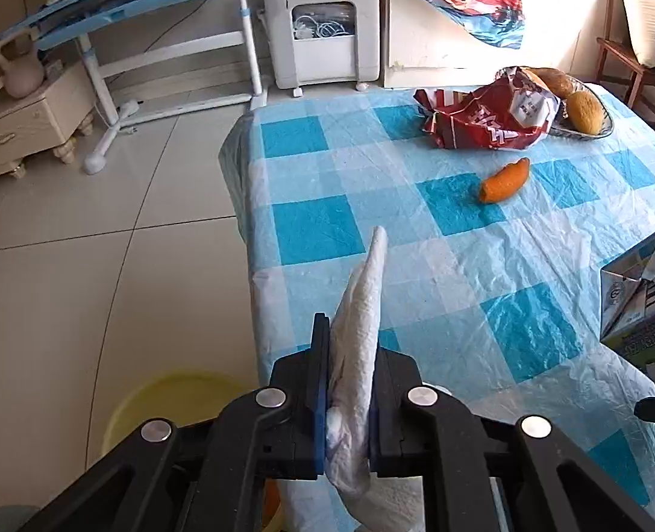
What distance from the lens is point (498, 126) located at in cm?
28.5

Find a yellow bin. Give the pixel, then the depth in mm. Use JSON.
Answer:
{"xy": [159, 406], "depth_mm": 385}

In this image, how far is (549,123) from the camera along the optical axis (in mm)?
266

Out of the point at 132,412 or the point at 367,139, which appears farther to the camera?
the point at 132,412

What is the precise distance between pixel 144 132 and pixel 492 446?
139.3 cm

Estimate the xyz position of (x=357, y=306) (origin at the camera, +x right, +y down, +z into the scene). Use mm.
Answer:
(8, 11, 98)

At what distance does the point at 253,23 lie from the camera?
1.018 m

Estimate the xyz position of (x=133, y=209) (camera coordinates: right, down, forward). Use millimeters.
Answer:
(-536, -144, 917)

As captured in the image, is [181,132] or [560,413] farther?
[181,132]

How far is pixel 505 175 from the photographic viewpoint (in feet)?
0.831

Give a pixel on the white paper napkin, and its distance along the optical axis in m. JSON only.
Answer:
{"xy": [355, 358], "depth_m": 0.088}

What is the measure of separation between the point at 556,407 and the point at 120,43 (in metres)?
1.598

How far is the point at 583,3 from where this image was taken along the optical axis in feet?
2.832

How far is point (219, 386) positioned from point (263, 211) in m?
0.235

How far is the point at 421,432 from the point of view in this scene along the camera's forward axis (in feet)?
0.239

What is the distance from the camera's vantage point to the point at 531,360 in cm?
18.5

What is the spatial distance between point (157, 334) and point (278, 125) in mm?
541

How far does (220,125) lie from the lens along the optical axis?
44.74 inches

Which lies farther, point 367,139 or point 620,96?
point 620,96
